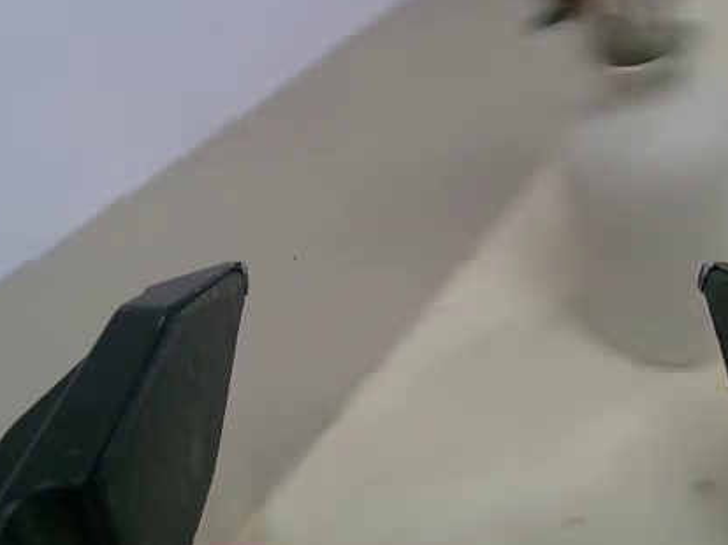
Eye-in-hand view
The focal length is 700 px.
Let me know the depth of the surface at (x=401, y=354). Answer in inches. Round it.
around 16 in
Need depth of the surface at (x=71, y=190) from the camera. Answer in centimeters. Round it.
around 65 cm
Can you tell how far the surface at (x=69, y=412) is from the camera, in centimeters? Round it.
around 7 cm
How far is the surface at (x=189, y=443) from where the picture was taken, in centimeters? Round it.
around 8 cm
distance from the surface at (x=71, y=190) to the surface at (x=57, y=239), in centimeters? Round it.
around 5 cm
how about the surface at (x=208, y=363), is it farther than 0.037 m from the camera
yes
